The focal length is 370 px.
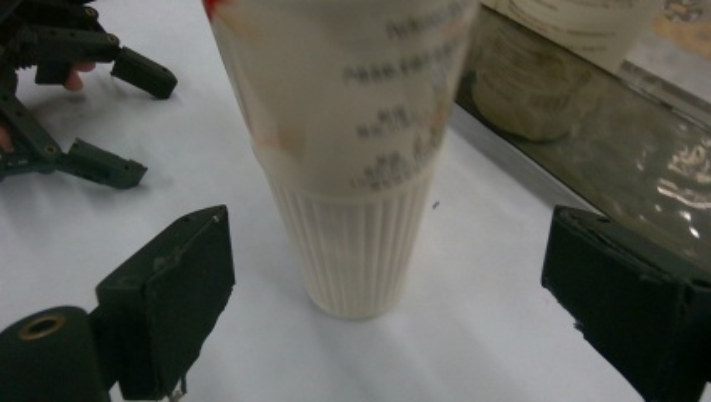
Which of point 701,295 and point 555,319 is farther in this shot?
point 555,319

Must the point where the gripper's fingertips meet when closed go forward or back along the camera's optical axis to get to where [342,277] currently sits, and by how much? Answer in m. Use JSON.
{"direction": "forward", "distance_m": 0.041}

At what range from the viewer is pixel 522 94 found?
0.714 ft

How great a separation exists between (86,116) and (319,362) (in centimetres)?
25.4

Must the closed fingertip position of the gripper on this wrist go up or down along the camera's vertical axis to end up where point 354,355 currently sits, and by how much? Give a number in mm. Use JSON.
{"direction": "down", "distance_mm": 70}

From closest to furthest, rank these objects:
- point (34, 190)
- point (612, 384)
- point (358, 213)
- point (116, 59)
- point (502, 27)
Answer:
point (358, 213)
point (612, 384)
point (502, 27)
point (34, 190)
point (116, 59)

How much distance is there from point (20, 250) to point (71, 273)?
0.129ft

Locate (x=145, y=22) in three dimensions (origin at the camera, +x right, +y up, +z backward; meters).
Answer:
(-0.198, 0.168, -0.341)

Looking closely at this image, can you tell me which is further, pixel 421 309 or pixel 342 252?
pixel 421 309

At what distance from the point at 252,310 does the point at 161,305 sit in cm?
13.5

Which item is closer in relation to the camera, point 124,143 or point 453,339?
point 453,339

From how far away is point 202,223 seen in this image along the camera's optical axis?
0.263 feet

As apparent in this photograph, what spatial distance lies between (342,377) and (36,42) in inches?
10.13

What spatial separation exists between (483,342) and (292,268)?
0.107 m

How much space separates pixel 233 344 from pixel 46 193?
169mm

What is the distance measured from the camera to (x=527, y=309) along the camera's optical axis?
0.620ft

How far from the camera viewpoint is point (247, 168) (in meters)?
0.244

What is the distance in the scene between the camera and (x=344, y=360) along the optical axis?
17.7cm

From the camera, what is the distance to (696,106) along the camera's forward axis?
0.265 m

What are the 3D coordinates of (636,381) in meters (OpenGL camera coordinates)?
(0.052, -0.033, -0.066)

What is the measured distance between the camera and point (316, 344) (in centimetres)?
18.1

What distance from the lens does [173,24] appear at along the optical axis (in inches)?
13.35

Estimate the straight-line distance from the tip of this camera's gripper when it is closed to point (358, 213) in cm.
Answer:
1.1

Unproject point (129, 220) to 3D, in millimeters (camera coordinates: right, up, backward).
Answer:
(-139, -12, -224)

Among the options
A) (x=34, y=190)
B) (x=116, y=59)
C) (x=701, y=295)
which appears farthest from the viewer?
(x=116, y=59)

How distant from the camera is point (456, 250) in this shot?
0.208 meters

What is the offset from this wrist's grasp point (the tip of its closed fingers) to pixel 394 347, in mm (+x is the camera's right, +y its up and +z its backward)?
(11, -66, -68)
